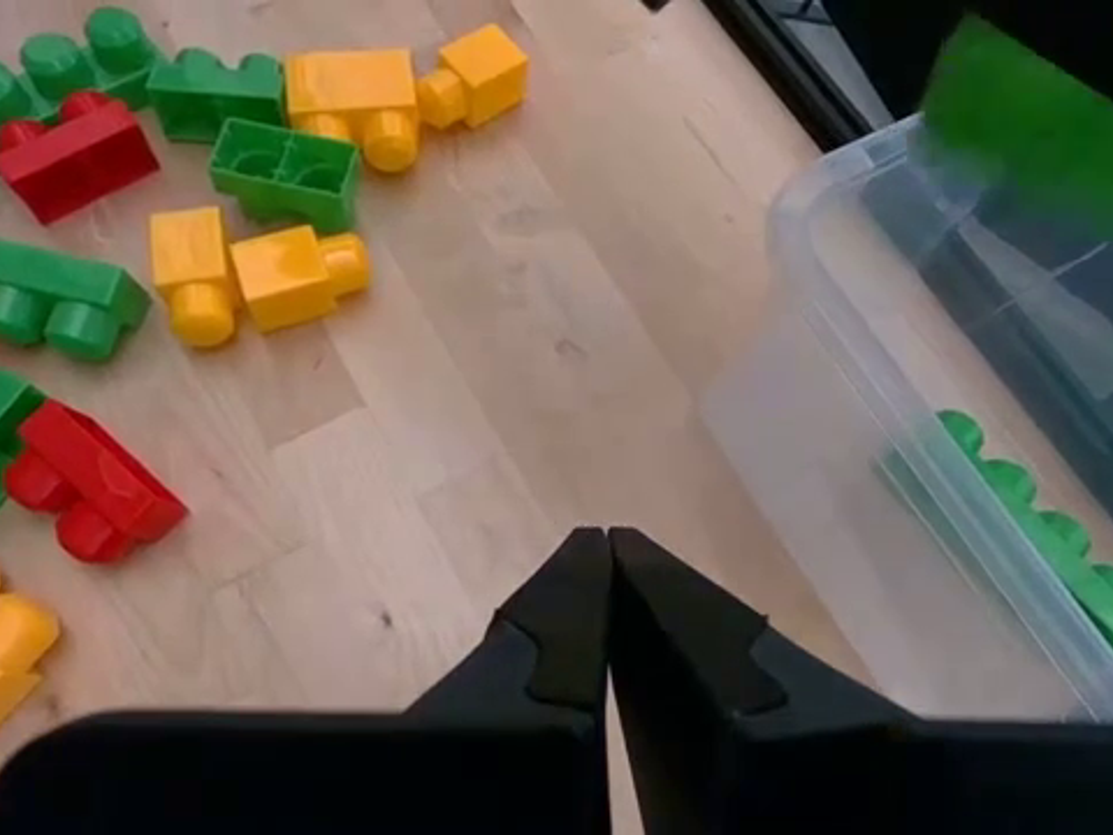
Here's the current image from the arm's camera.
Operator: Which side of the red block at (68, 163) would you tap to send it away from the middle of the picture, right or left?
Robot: right
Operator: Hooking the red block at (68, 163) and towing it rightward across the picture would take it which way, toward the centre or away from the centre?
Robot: toward the centre
